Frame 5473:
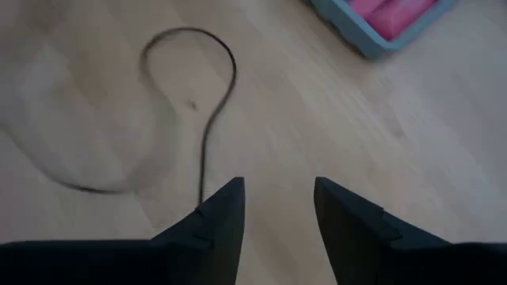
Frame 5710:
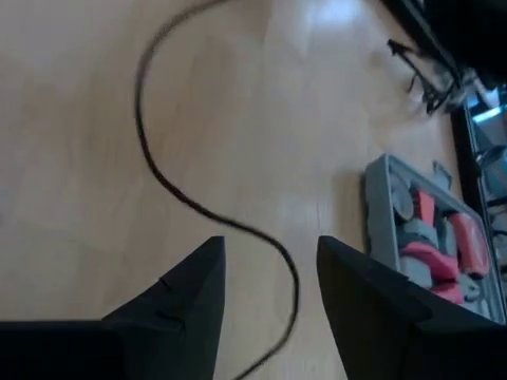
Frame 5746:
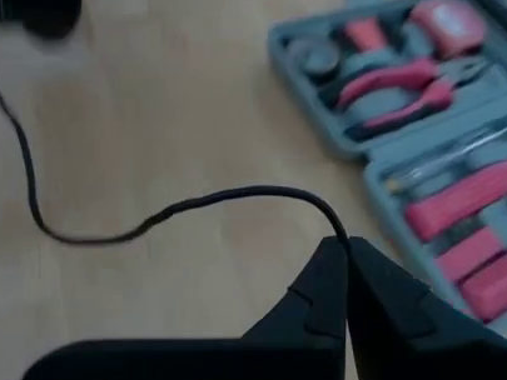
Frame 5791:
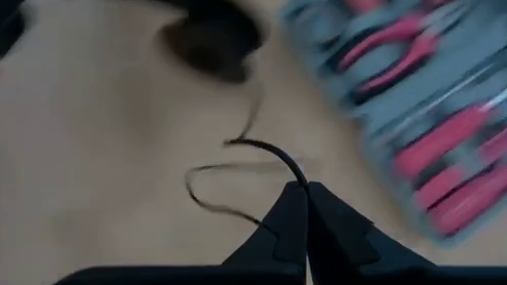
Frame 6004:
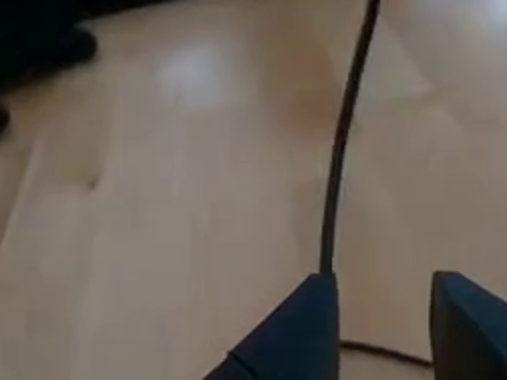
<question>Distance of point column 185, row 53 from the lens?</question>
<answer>Roughly 436 millimeters.</answer>
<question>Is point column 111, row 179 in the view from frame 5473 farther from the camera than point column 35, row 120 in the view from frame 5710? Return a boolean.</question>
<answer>True</answer>
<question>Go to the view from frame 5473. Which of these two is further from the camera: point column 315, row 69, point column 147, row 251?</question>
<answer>Point column 315, row 69.</answer>
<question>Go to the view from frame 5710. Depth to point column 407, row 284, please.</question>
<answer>Roughly 73 millimeters.</answer>
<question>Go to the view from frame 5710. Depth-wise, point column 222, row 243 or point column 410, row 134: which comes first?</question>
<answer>Point column 222, row 243.</answer>
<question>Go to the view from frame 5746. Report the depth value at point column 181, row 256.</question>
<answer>Roughly 236 millimeters.</answer>
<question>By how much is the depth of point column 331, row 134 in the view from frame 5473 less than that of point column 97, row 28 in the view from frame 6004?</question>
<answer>320 millimeters.</answer>
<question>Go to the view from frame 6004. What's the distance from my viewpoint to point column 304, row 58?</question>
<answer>Roughly 391 millimeters.</answer>
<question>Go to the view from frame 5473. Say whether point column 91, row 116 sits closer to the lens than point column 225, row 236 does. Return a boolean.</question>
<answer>False</answer>
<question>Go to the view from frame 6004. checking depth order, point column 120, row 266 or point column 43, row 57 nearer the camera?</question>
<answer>Point column 120, row 266.</answer>
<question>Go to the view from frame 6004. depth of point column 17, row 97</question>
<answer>Roughly 433 millimeters.</answer>
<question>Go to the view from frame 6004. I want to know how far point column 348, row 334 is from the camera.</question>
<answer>Roughly 217 millimeters.</answer>
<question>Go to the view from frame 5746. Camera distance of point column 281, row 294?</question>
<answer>Roughly 230 millimeters.</answer>
